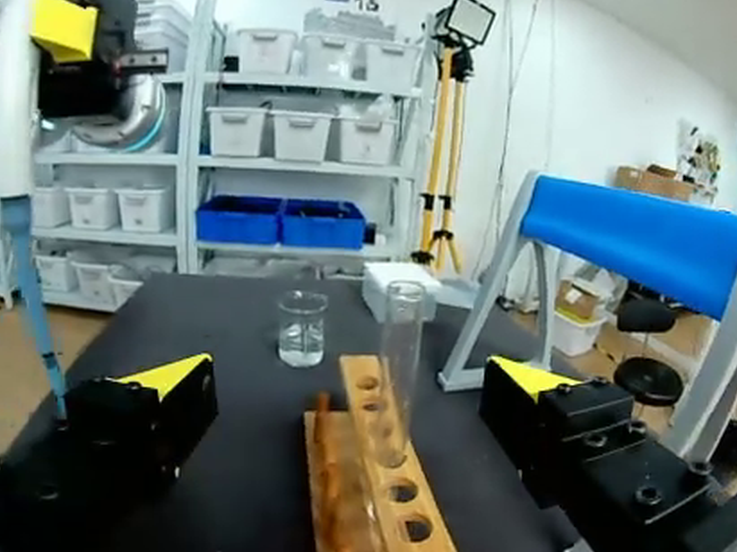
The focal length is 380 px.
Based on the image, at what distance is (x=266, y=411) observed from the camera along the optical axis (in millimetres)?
384

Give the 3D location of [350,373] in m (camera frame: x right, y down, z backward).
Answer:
(-0.015, 0.086, -0.326)

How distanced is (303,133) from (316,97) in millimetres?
563

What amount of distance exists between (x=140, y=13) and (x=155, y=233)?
1.192 meters

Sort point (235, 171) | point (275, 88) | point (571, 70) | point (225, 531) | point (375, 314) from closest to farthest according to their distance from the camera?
point (225, 531)
point (375, 314)
point (275, 88)
point (235, 171)
point (571, 70)

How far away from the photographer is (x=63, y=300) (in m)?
1.730

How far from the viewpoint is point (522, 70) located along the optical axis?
7.716 ft

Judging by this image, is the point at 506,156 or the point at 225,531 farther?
the point at 506,156

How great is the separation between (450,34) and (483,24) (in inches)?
7.98

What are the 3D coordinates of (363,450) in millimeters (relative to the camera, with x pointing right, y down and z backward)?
(-3, 119, -238)

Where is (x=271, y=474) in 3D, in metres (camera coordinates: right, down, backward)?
(-0.084, 0.181, -0.300)

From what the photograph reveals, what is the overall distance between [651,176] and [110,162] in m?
3.867

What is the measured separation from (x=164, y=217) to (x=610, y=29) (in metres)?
3.861

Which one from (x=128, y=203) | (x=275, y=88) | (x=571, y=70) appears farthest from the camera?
(x=571, y=70)

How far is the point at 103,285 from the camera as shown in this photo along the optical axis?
5.674 ft

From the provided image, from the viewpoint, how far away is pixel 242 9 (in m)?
1.854

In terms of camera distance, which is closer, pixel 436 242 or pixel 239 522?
pixel 239 522

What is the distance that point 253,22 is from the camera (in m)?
1.901

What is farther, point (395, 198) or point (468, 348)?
point (395, 198)

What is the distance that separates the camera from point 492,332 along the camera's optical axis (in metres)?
0.606

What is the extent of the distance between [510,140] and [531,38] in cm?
86.5

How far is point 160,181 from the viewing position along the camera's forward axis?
2007mm

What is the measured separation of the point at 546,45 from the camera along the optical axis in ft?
7.600
